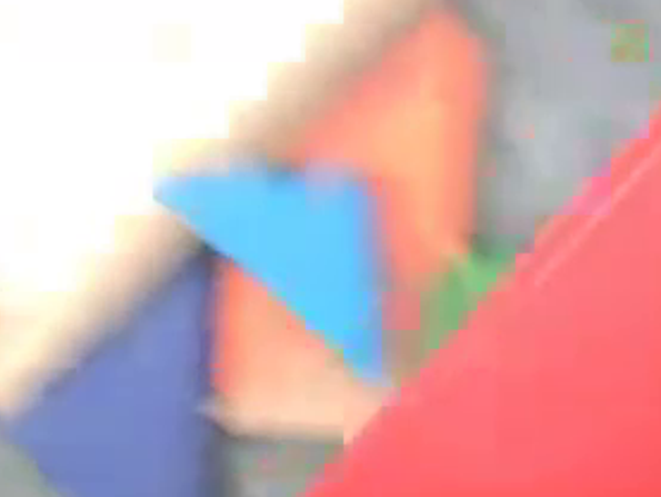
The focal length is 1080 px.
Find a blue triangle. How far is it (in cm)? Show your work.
Position in the image: (292, 240)
Edge pixels: (266, 287), (356, 182)
Size in the image = √((356 − 266)² + (287 − 182)²) = 138 px
Physical size ≈ 2.3 cm
Depth = focal length × physical size / size in the image = 1080 × 2.3 / 138 = 18.0 cm
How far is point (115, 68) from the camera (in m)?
0.172
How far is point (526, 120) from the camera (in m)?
0.189
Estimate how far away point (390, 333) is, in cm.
19.4
